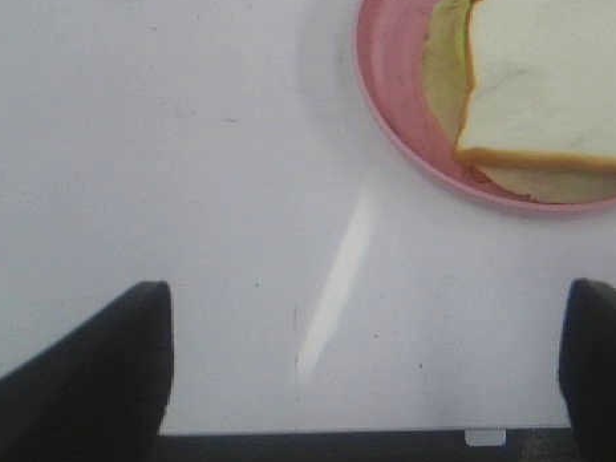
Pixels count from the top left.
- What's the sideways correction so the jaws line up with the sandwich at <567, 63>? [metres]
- Right: 0.11 metres
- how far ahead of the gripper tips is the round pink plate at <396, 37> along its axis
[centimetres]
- 30 centimetres
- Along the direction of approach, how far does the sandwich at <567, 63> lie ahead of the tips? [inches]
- 9 inches
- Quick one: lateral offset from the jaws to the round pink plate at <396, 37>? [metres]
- Right: 0.02 metres
